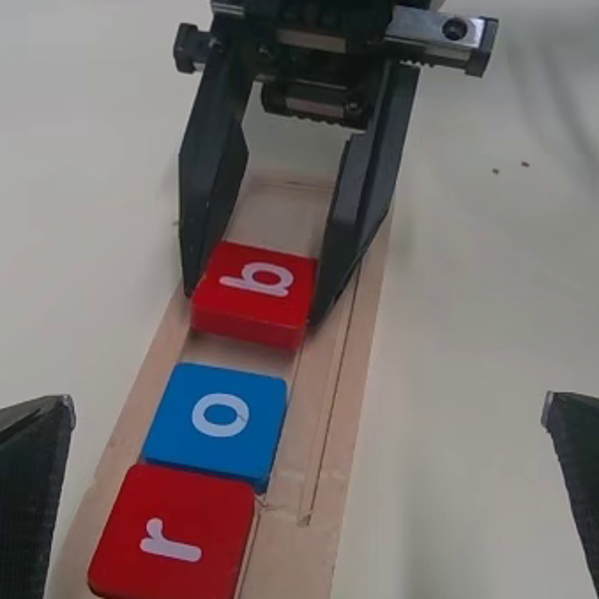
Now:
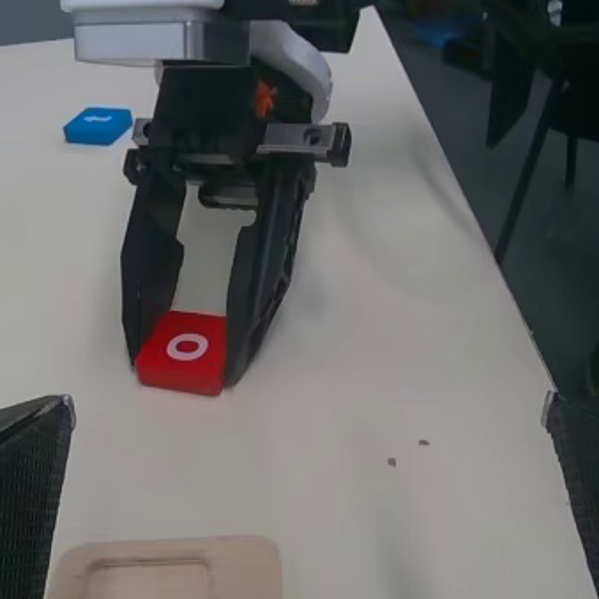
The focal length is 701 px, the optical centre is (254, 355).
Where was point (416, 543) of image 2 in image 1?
[586, 333]
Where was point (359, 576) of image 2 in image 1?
[524, 346]
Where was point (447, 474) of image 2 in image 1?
out of view
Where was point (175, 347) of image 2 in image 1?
moved
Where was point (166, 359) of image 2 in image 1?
moved
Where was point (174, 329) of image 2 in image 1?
moved
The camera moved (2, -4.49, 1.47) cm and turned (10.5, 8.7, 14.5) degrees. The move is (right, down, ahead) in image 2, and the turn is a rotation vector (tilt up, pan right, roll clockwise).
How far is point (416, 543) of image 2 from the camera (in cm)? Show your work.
Same point in image 1: (586, 333)
Lens distortion: small
With the camera's turn undone = (586, 333) rotated by (-10.5, -8.7, -14.5) degrees = (465, 393)
Disparity in y = 393 - 543 = -150 px
Pixels from centre = 393 - 355 = 38 px
Depth = (focal length · move down - pixels from centre · move ahead) / disparity = (701 · (-4.49) - 38 · 1.47) / (-150) = (-3147.49 - 55.86) / (-150) = -3203.35 / (-150) = 21.4 cm
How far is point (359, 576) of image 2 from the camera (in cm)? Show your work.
Same point in image 1: (524, 346)
Lens distortion: small
With the camera's turn undone = (524, 346) rotated by (-10.5, -8.7, -14.5) degrees = (415, 420)
Disparity in y = 420 - 576 = -156 px
Pixels from centre = 420 - 355 = 65 px
Depth = (focal length · move down - pixels from centre · move ahead) / disparity = (701 · (-4.49) - 65 · 1.47) / (-156) = (-3147.49 - 95.55) / (-156) = -3243.04 / (-156) = 20.8 cm
